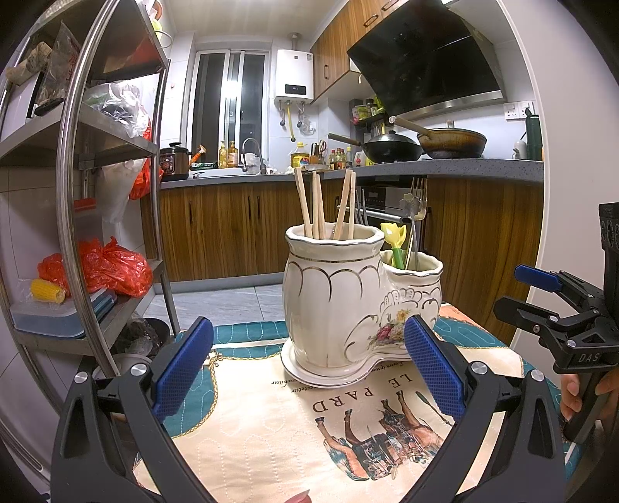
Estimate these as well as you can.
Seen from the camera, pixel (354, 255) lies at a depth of 17.1 cm.
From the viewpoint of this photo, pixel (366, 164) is 171.5 cm away.
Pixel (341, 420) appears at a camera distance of 17.3 cm.
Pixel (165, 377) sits 6.2 cm from the camera.
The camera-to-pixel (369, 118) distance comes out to 155.4 cm.
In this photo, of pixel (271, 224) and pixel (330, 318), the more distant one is pixel (271, 224).
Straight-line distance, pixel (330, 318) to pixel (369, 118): 180.2 cm.
